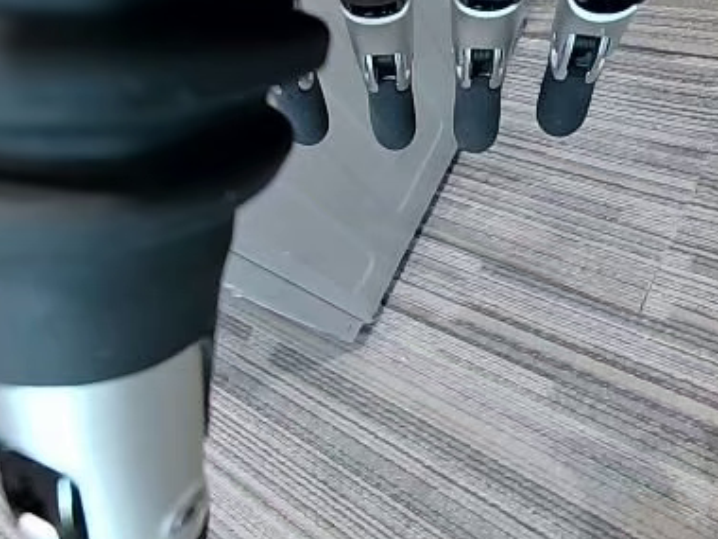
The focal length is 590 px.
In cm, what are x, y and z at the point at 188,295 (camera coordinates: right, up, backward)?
(-2.1, -0.3, -7.6)

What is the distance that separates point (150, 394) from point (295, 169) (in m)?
0.47

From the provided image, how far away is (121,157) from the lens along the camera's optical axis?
61mm

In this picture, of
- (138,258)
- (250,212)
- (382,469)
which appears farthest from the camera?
(382,469)

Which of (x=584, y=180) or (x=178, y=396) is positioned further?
(x=584, y=180)

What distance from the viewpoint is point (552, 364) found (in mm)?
602

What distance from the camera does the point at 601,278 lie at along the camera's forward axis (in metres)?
0.61

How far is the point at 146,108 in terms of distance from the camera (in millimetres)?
59

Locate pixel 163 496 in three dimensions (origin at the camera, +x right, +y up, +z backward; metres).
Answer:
(-0.025, -0.030, -0.081)

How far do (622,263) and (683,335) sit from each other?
0.10 m

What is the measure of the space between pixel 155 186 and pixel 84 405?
27 millimetres

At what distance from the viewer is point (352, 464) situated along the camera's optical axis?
0.68m

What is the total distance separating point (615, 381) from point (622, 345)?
37mm

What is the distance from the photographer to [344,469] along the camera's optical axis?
68.4cm

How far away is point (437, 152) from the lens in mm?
673

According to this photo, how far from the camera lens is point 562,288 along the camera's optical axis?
0.62m

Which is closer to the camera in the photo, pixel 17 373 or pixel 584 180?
pixel 17 373

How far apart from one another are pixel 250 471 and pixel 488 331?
344 millimetres

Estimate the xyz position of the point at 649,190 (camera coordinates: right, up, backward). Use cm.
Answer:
(31.1, 8.6, -61.2)

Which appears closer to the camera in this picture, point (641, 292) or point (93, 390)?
point (93, 390)

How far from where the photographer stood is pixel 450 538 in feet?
1.97

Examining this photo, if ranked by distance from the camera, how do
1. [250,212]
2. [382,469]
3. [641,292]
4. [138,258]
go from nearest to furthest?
[138,258] → [250,212] → [641,292] → [382,469]

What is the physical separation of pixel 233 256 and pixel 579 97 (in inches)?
15.70
